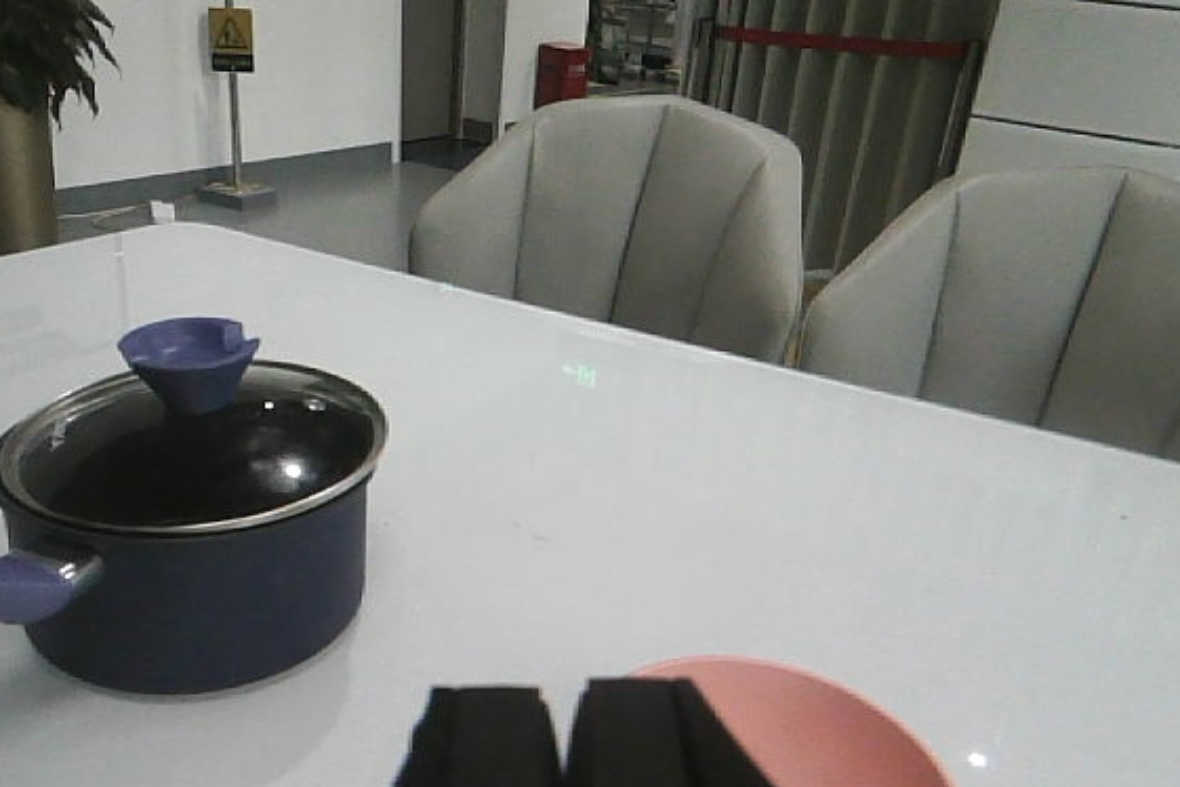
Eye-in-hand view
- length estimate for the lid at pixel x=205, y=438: 16.4 centimeters
